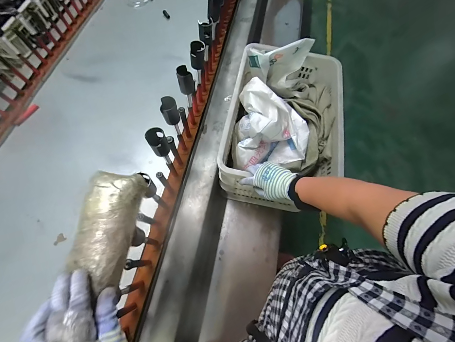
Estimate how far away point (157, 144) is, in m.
0.479
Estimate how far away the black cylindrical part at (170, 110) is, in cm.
53.2
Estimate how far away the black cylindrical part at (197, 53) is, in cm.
62.5
